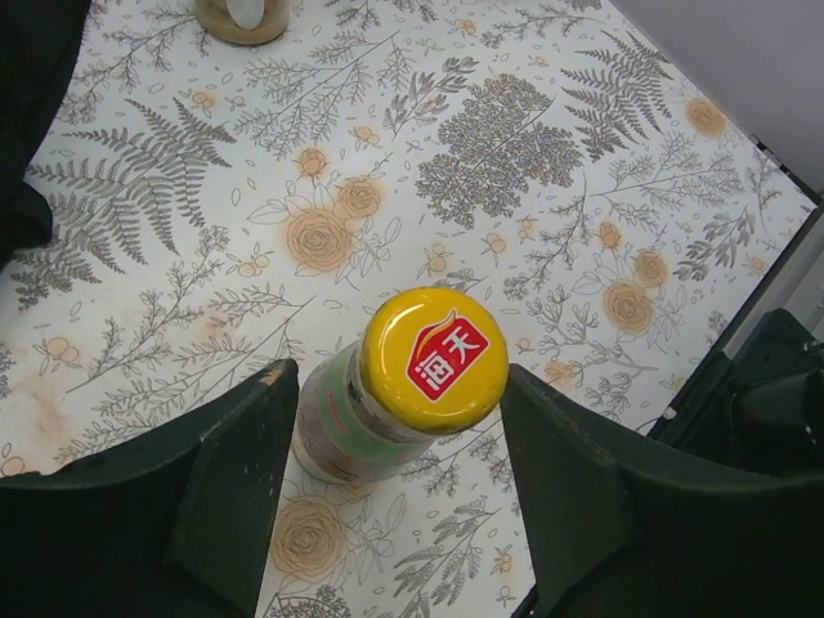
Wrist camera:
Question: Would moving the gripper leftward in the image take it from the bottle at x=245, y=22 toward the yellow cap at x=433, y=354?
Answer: No.

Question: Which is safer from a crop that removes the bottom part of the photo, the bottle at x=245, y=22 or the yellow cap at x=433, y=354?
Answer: The bottle.

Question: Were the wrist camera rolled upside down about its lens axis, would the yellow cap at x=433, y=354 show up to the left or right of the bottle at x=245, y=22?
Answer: Left.

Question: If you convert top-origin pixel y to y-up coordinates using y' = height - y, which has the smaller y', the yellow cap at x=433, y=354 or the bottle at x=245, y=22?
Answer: The yellow cap.

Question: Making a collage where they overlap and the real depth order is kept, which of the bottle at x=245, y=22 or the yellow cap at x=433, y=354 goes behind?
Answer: The bottle.

